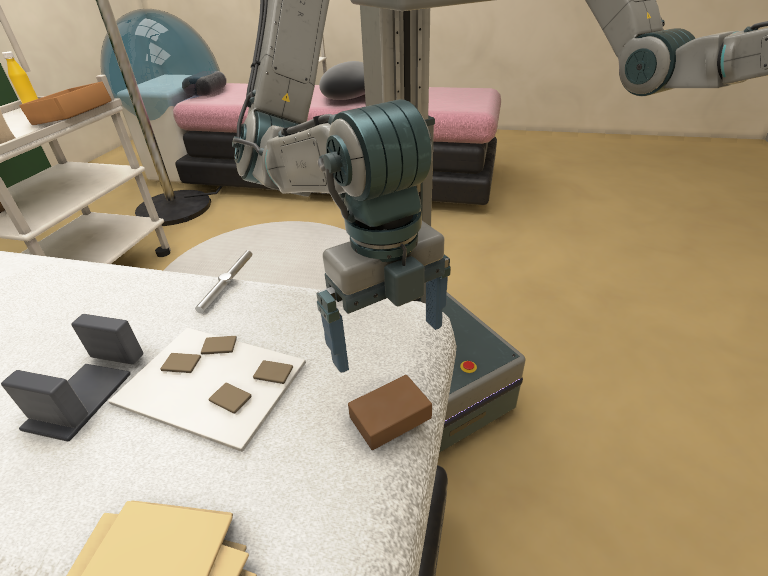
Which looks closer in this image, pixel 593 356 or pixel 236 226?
pixel 593 356

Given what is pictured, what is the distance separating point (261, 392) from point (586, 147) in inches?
137.17

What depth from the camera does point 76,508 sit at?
1.686 feet

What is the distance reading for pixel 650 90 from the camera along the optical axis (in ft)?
2.609

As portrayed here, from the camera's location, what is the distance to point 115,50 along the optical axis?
231.4 cm

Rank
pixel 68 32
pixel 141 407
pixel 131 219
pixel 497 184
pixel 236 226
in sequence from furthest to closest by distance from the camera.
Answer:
pixel 68 32, pixel 497 184, pixel 236 226, pixel 131 219, pixel 141 407

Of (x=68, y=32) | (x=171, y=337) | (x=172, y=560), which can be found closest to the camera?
(x=172, y=560)

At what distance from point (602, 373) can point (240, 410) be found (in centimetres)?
144.8

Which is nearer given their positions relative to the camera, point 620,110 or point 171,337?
point 171,337

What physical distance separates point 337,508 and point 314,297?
0.386 metres

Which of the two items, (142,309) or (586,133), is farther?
(586,133)

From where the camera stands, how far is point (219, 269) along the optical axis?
7.532 ft

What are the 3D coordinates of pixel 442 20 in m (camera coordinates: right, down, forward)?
(0.442, -2.023, 3.468)

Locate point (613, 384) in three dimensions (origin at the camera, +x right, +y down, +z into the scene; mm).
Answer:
(809, 340, 1617)

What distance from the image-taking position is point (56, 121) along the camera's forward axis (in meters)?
1.859

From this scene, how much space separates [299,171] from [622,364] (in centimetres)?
159.2

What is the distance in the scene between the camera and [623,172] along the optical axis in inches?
120.02

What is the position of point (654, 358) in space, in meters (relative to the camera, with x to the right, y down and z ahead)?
(1.007, 0.263, 1.708)

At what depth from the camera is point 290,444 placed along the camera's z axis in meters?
0.569

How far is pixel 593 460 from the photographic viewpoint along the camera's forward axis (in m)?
1.386

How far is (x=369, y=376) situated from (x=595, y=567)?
37.00 inches

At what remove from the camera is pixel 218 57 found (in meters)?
4.050

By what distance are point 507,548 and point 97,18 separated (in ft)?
14.476
